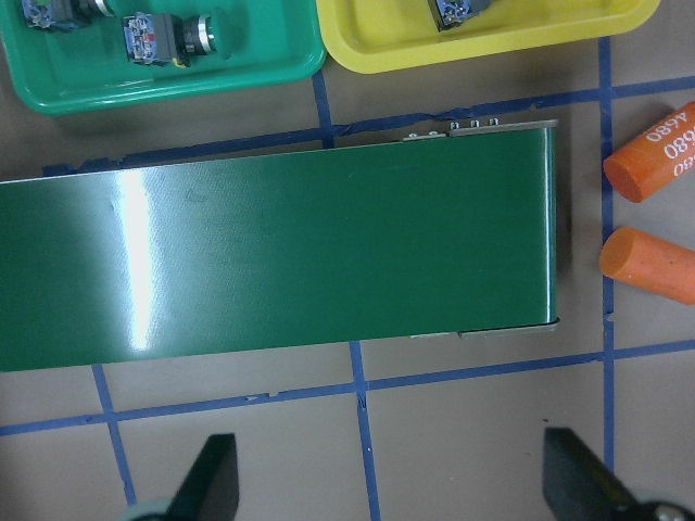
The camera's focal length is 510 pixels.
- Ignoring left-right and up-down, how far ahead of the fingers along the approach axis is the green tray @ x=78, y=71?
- about 27.7 cm
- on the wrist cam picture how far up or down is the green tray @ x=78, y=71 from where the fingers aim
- 18.5 cm up
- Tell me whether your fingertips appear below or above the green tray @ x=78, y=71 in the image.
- below
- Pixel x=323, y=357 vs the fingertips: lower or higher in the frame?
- higher
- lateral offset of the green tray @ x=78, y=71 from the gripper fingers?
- 23.7 cm to the left
